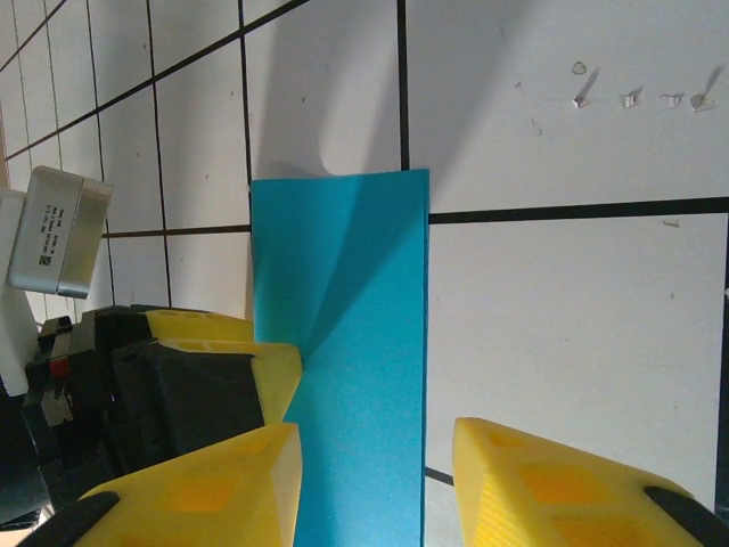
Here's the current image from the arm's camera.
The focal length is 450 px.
depth at the surface at column 31, row 357 - 17.2 centimetres
camera-to-surface at column 195, row 52 distance - 25.8 centimetres
farther of the surface at column 518, row 422 and the surface at column 108, row 290 - The surface at column 108, row 290
deeper of the surface at column 534, row 447 and the surface at column 325, row 376 - The surface at column 325, row 376
Distance (the surface at column 195, row 52, the surface at column 108, row 290) - 22.0 centimetres
lens-to-surface at column 701, row 451 distance - 12.0 centimetres
